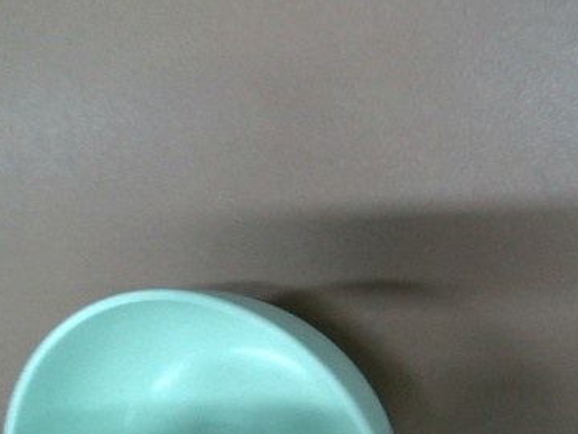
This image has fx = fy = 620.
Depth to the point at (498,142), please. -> About 188 mm
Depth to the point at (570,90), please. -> About 178 mm
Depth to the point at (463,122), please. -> About 193 mm
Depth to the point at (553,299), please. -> About 185 mm
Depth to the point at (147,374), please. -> About 233 mm
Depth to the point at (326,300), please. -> About 218 mm
